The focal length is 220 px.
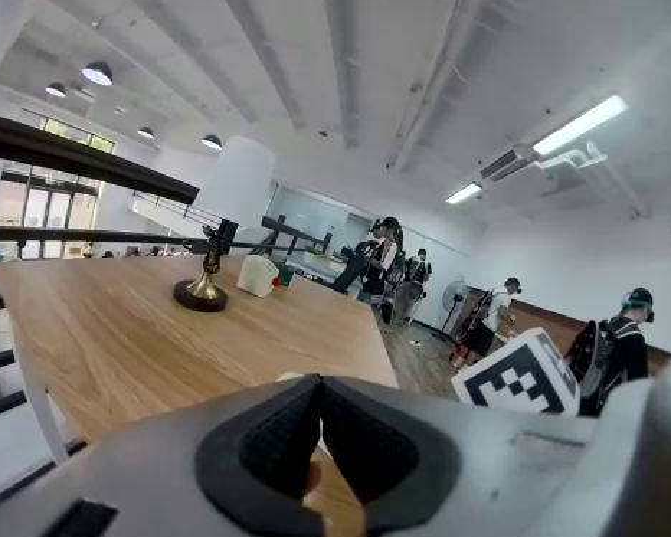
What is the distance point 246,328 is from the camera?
1.445 ft

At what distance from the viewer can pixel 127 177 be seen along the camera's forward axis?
1.427 ft

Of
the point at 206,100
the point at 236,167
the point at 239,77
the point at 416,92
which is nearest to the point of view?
the point at 236,167

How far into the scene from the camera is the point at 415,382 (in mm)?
2255

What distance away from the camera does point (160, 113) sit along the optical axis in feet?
14.588

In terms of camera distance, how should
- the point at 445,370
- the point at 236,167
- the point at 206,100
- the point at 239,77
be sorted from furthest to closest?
the point at 206,100
the point at 239,77
the point at 445,370
the point at 236,167

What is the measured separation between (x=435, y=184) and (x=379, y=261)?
12.671ft

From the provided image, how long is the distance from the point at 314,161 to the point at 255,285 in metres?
5.268

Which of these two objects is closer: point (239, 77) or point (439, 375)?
point (439, 375)

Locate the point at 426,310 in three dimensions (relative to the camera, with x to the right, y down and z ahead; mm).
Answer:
(2247, 1015, 5146)

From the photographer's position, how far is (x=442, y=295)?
5.124 meters

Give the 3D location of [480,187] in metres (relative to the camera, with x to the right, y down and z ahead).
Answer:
(2.492, -1.363, 3.298)

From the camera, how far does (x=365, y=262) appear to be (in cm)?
171.7

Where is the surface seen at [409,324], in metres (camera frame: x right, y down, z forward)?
(1.733, 1.298, 4.903)

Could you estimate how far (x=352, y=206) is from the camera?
515.4cm

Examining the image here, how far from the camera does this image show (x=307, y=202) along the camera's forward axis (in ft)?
17.352

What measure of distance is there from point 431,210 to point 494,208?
4.844 ft

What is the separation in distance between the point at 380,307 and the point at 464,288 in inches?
141.16

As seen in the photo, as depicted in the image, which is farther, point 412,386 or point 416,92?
point 416,92

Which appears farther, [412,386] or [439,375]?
[439,375]

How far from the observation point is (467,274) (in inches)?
199.98

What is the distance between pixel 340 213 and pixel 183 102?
5.415 metres

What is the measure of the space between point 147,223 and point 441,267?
7.833m
